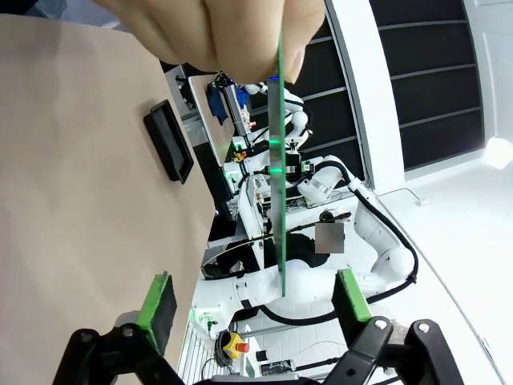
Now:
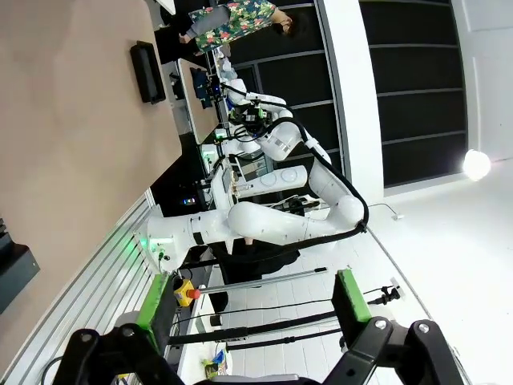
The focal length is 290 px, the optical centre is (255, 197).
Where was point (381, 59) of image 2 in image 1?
[391, 41]
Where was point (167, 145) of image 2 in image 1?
[201, 213]
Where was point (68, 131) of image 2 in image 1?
[109, 302]
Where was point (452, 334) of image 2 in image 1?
[481, 324]
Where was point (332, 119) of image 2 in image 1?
[347, 107]
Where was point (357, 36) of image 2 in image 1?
[364, 19]
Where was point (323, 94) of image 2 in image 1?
[335, 81]
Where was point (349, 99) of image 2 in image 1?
[363, 85]
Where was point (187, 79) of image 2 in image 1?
[201, 96]
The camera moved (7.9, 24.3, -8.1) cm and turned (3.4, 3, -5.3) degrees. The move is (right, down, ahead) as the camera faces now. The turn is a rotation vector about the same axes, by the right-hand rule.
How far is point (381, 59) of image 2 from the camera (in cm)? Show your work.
Match in image 1: (391, 41)
Lens distortion: too large to triangulate
Estimated depth ≈ 426.7 cm
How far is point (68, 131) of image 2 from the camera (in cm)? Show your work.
Match in image 1: (109, 302)
Lens distortion: too large to triangulate
Estimated depth ≈ 39.1 cm
